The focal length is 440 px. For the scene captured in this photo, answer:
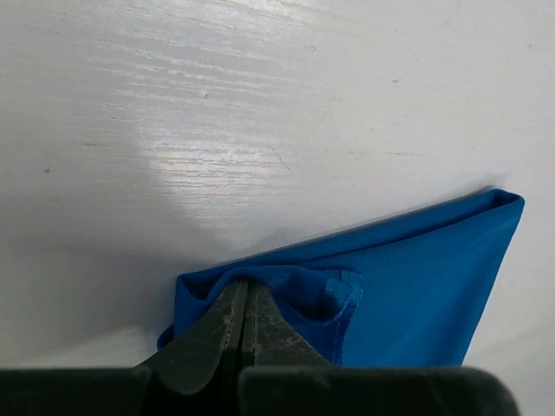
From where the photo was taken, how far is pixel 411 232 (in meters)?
0.186

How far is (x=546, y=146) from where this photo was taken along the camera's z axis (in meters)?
0.217

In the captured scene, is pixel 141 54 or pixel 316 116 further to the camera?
pixel 316 116

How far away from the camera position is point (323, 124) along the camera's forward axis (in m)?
0.141

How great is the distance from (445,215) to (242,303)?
0.115 m

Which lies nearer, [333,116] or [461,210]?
[333,116]

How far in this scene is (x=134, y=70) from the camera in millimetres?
105

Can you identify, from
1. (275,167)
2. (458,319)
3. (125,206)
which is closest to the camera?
(125,206)

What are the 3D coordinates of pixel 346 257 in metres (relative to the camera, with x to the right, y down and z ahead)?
(0.026, 0.019, 0.171)

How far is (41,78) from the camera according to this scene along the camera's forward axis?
0.096m

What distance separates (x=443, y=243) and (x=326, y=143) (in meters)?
0.086

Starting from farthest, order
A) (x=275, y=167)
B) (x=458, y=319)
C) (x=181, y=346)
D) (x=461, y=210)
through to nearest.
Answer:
(x=458, y=319)
(x=461, y=210)
(x=275, y=167)
(x=181, y=346)

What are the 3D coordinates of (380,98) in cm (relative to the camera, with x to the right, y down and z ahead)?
(3.3, -3.6, 14.8)

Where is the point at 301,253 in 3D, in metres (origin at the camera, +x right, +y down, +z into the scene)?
(0.009, 0.016, 0.159)

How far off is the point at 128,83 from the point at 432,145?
0.116m

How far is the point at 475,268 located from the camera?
0.731 feet

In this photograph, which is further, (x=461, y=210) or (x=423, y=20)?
(x=461, y=210)

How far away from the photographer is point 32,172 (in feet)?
0.336

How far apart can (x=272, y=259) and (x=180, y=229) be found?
0.037 metres

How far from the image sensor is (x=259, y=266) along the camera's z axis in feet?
0.488

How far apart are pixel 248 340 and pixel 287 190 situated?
0.215 ft

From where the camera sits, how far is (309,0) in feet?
0.395

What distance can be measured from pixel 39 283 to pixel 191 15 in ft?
0.258
